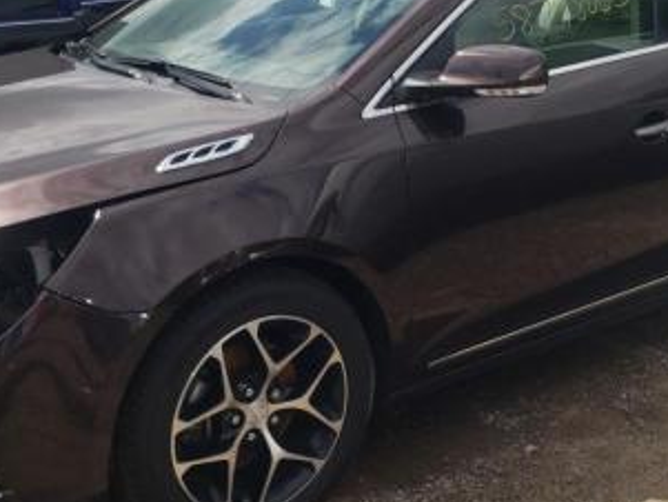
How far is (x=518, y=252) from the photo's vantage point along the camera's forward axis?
3479 mm

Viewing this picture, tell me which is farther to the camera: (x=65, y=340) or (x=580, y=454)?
(x=580, y=454)

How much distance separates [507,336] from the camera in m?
3.55

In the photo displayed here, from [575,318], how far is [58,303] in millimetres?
1753

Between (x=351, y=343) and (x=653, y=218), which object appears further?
(x=653, y=218)

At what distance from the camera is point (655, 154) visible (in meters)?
3.76

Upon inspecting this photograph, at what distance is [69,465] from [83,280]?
44cm

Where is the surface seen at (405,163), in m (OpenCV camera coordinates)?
(0.20, -0.24, 3.19)

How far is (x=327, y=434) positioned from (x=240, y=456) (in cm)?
26

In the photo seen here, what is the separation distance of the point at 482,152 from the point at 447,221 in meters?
0.24

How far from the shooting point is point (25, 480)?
273cm

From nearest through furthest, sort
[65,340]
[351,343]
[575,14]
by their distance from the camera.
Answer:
[65,340] < [351,343] < [575,14]

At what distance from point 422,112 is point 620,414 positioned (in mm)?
1285

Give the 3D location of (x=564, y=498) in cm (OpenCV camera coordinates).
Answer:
(66, 70, 335)

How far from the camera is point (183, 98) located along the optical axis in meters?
3.28

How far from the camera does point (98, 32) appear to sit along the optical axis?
4.21 meters

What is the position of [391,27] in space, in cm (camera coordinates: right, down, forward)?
(17, -64, 331)

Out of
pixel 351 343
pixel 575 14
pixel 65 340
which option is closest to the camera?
pixel 65 340

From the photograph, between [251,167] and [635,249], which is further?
[635,249]

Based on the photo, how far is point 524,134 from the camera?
344cm

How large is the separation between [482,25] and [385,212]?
70 cm

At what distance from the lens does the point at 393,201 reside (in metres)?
3.17

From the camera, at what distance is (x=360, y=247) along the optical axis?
3102mm
